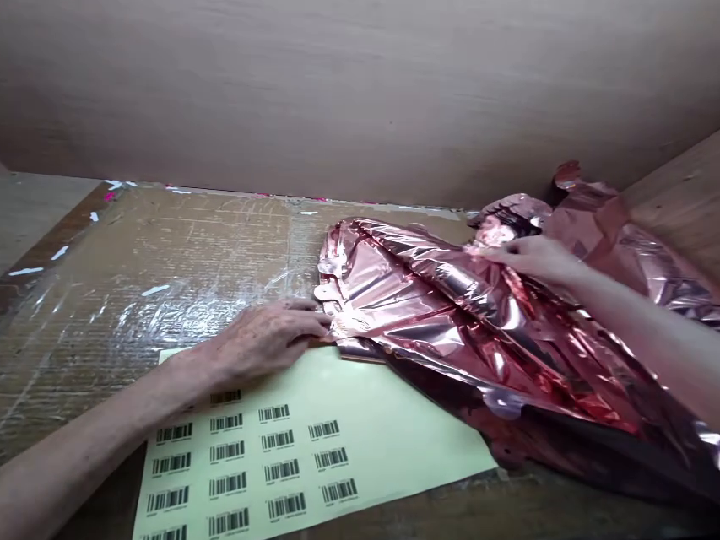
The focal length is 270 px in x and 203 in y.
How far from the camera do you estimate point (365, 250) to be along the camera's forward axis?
418 mm

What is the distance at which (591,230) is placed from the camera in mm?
548

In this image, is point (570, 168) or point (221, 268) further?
point (570, 168)

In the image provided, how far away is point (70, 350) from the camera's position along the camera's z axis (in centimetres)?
22.6

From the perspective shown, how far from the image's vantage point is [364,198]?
594 millimetres

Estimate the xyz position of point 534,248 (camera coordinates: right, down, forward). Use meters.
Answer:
(0.217, -0.038, 0.387)

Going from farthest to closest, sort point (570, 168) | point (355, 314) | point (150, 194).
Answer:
point (570, 168)
point (150, 194)
point (355, 314)

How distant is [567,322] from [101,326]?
537mm

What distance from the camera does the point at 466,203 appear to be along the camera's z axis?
2.075 ft

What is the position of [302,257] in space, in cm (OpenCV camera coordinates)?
(-9.1, -2.6, 40.4)

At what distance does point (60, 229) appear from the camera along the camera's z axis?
0.32 metres

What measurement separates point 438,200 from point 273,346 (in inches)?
21.49

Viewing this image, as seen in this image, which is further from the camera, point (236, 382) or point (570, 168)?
point (570, 168)

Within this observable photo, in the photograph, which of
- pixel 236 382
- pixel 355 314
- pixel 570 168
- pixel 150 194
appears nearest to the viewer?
pixel 236 382

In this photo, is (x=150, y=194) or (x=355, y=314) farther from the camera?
(x=150, y=194)

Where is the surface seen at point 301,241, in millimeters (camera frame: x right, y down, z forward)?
(-99, -64, 429)

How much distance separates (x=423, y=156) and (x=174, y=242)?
0.49 metres

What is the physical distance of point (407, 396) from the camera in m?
0.30

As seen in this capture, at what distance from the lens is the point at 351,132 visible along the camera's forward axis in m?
0.46

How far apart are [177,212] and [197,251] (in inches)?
4.69

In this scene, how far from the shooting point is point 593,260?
544mm

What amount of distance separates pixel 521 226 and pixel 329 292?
40.5 centimetres

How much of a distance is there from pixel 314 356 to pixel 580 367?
0.28m
